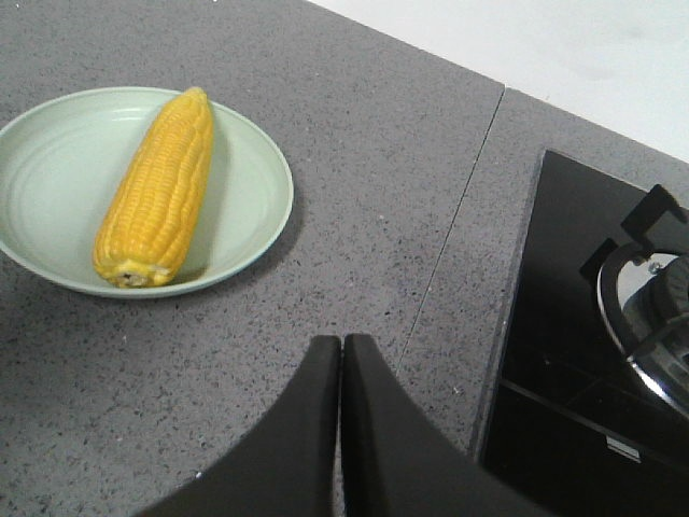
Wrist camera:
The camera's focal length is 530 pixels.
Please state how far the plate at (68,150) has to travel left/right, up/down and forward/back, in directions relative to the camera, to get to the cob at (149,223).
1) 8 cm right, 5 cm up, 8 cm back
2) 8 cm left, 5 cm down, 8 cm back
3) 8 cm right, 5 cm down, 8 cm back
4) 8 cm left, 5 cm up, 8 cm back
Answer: 3
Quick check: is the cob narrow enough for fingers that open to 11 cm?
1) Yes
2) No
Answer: 1
